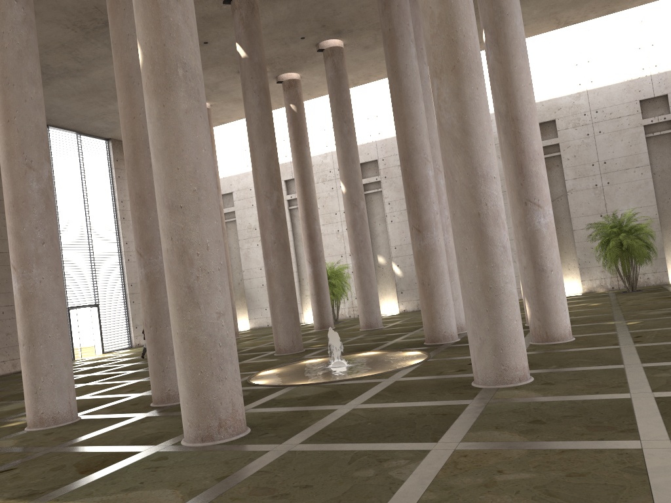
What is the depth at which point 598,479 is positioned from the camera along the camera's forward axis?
4.45m

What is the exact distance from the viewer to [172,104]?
7402 millimetres

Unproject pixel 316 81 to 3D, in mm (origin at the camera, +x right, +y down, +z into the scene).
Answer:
(-832, -7316, 25000)

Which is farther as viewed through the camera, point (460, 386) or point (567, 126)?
point (567, 126)

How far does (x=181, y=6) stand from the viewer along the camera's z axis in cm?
759

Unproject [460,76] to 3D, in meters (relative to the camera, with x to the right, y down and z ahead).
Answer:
(1.82, -2.54, 8.42)

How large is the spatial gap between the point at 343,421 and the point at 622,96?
2128cm

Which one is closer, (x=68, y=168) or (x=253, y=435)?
(x=253, y=435)

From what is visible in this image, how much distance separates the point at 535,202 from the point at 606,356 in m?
3.56

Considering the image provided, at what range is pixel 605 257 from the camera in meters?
22.1

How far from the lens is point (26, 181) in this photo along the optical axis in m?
9.99

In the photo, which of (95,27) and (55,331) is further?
(95,27)

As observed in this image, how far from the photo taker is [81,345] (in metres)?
35.6

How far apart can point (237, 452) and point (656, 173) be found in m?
22.1

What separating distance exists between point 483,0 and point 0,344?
68.3 ft

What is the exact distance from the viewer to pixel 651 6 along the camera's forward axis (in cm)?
2304

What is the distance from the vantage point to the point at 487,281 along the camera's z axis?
27.1 feet

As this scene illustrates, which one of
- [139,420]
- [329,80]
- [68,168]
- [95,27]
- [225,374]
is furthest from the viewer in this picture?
[68,168]

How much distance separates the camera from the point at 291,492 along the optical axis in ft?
16.6

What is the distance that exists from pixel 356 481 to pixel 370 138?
2387cm

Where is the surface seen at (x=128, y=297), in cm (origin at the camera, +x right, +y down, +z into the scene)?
(-1019, 228, 2864)

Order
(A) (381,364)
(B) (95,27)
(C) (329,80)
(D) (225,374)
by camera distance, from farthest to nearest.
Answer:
(C) (329,80) → (B) (95,27) → (A) (381,364) → (D) (225,374)

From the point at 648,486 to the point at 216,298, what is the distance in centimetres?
505
